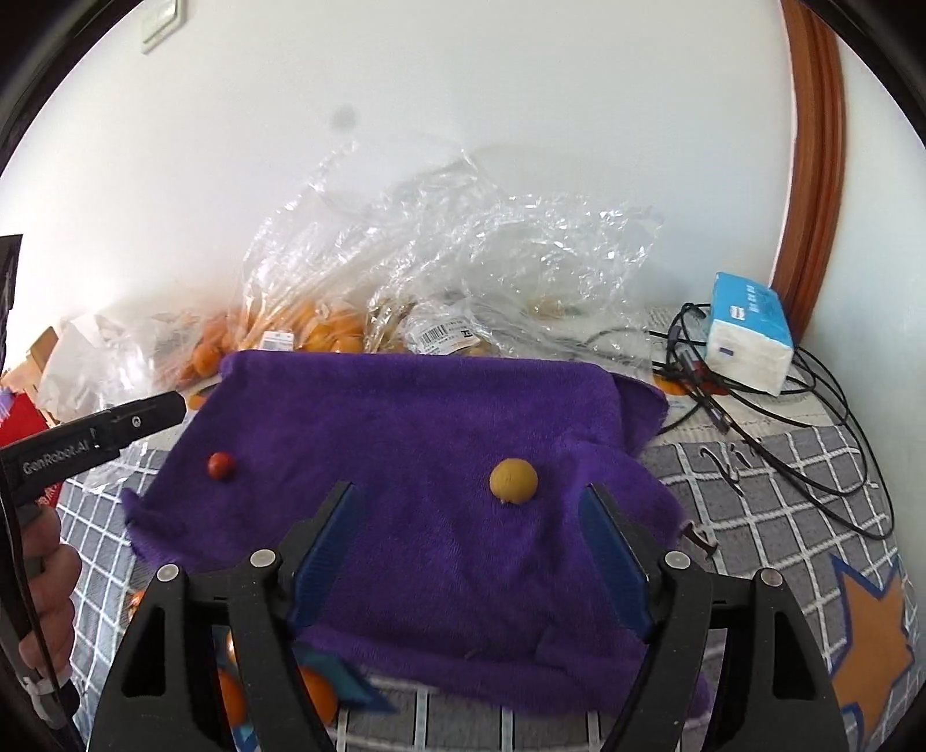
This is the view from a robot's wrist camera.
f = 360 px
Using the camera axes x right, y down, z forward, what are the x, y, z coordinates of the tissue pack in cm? 24.8, -5.1, 24.1
